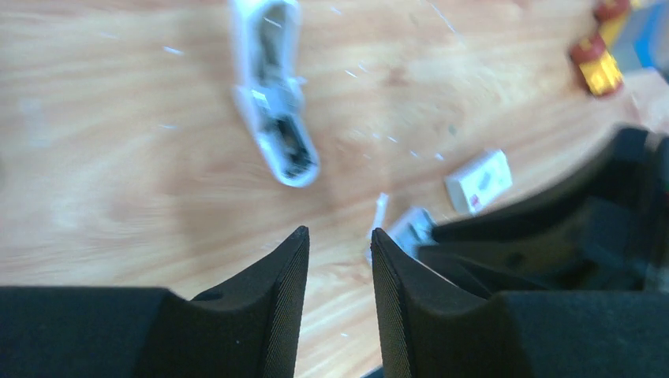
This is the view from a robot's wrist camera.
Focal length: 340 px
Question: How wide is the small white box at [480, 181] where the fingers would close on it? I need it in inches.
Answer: 1.4 inches

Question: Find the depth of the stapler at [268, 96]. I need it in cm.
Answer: 18.0 centimeters

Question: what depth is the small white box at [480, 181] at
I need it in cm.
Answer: 26.6 centimeters

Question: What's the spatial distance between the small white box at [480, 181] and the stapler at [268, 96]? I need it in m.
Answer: 0.176 meters

